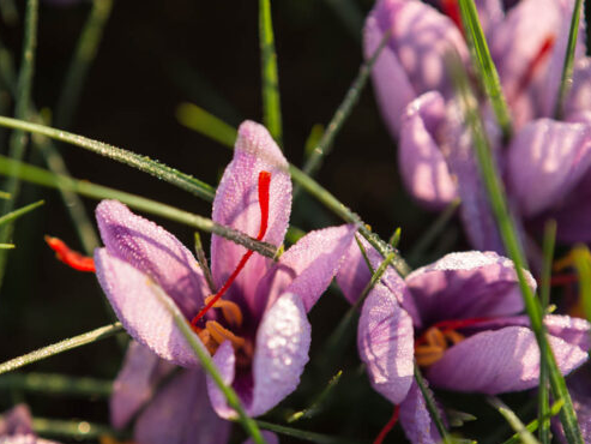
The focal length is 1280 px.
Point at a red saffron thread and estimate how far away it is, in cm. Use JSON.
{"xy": [247, 255], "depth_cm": 18.4}
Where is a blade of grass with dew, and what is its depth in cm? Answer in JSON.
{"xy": [94, 192], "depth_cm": 17.5}
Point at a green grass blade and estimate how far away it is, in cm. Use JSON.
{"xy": [86, 144], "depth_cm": 18.4}
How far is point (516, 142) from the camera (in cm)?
20.5
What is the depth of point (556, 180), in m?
0.203
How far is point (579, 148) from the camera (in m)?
0.201
